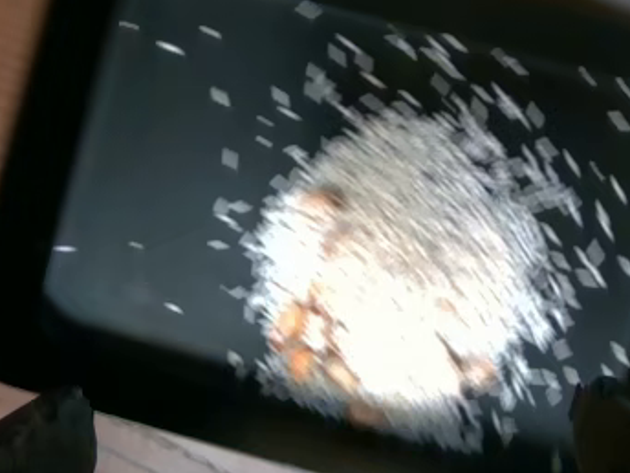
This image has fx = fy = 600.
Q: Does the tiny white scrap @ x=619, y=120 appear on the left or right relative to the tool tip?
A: right
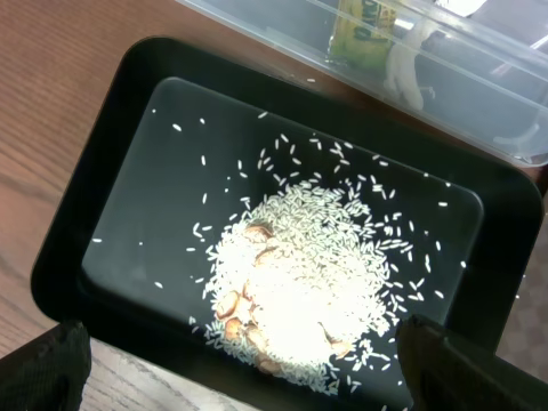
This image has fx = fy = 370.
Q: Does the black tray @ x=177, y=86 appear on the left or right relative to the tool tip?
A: left
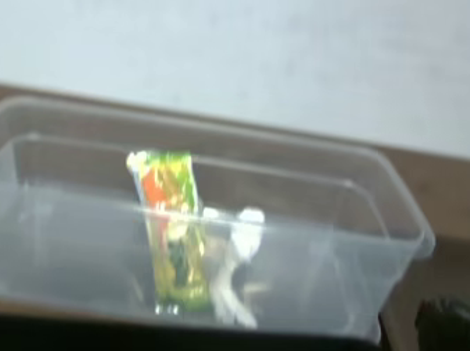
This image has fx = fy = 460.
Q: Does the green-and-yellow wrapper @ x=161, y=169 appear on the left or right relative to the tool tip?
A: left
